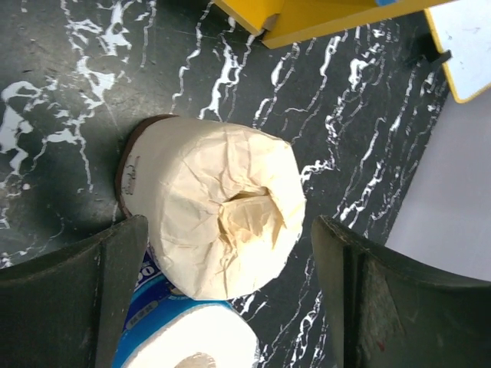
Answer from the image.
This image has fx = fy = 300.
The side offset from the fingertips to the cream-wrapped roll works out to 8 mm to the left.
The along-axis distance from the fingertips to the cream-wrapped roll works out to 27 mm.
